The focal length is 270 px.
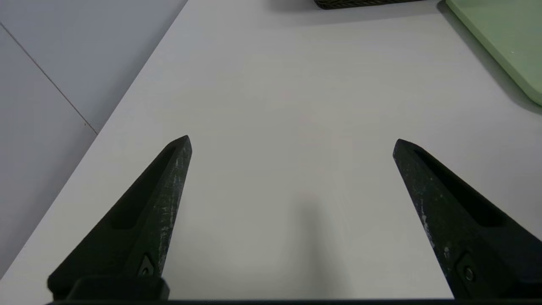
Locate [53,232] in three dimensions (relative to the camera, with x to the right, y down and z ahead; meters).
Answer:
(-0.172, 0.062, 0.215)

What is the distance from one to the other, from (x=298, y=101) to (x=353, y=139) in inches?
2.96

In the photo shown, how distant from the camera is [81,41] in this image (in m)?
0.29

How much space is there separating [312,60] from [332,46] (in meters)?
0.04

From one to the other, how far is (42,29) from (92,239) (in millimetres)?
280

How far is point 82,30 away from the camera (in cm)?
29.5

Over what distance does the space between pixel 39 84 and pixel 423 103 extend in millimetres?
356

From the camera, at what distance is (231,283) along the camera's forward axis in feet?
0.56

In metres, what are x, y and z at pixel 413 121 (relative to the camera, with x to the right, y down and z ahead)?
(0.127, -0.029, 0.242)

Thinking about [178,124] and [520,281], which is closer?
[520,281]

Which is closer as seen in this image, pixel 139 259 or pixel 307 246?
pixel 139 259

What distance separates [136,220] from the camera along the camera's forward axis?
7.5 centimetres

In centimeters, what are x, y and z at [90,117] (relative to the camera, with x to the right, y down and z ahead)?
(-20.3, -4.2, 30.5)

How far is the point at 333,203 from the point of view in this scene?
20.0cm

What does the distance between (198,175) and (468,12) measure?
1.302 feet

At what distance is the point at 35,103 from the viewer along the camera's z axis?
244mm

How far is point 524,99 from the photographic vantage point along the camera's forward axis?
24.2 cm

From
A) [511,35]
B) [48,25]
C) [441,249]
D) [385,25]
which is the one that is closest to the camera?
[441,249]

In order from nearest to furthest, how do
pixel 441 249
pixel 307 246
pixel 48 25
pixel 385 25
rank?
pixel 441 249 → pixel 307 246 → pixel 48 25 → pixel 385 25

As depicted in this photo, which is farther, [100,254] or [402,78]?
[402,78]

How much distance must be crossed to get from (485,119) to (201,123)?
26.0cm

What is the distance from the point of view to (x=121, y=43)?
0.36 m

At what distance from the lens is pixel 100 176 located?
249 mm
